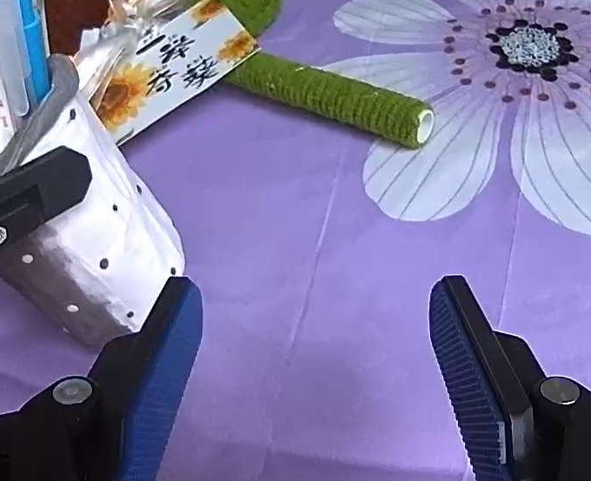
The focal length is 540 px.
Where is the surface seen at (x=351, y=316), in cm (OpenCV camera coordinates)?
(2.1, 2.9, 20.2)

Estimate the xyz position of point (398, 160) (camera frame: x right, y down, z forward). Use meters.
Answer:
(0.047, -0.036, 0.241)

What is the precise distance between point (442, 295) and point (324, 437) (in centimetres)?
8.9

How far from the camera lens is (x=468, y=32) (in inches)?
10.84

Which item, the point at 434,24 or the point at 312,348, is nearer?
the point at 312,348

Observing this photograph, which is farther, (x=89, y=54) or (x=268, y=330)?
(x=89, y=54)

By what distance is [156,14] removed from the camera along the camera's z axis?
34.2 cm

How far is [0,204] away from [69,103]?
0.041 metres

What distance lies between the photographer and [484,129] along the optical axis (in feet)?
0.765

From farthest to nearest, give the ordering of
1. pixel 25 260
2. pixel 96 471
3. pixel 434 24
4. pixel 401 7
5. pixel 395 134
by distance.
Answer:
pixel 401 7 > pixel 434 24 > pixel 395 134 > pixel 25 260 > pixel 96 471

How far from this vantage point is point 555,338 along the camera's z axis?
0.548ft

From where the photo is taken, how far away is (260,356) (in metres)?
0.205

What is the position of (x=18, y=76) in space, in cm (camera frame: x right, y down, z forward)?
(-8.1, -4.4, 13.5)

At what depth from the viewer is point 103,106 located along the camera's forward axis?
310mm

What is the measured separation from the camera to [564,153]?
209mm

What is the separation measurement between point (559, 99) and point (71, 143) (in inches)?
8.38

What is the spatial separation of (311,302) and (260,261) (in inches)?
1.32

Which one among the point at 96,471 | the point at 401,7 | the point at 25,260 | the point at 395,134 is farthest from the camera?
the point at 401,7

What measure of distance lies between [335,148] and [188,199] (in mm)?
80

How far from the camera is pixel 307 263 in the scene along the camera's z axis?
0.734ft

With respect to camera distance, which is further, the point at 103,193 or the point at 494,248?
the point at 494,248

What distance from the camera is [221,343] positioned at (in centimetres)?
21.4

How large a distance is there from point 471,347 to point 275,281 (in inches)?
5.40
